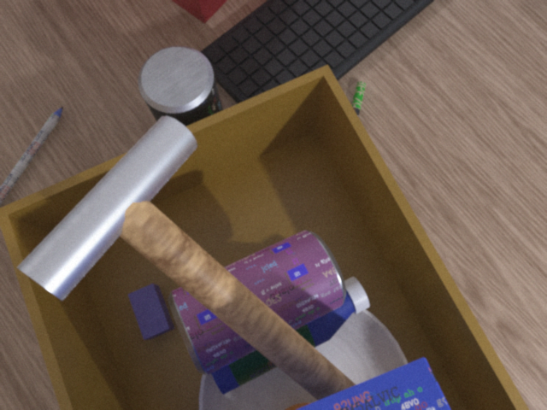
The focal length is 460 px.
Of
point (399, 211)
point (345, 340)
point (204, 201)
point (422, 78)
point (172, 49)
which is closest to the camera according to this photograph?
point (399, 211)

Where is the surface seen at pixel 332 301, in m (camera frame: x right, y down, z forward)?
(0.043, 0.072, 0.339)

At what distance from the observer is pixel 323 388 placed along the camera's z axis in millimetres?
296

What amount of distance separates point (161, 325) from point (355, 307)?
183 millimetres

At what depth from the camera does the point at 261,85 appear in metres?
0.51

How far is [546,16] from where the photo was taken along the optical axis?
0.55 metres

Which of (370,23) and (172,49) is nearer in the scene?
(172,49)

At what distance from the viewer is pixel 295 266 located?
0.33m

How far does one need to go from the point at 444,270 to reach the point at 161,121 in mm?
235

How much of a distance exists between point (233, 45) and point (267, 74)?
0.05 metres

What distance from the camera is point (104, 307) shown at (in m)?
0.46

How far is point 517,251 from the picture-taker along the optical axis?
47.3 cm

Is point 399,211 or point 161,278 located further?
point 161,278

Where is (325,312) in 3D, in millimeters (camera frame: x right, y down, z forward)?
(39, 81, 345)

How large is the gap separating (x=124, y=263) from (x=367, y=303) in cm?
24.8

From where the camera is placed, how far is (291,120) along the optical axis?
0.45 metres

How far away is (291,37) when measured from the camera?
52.5 cm
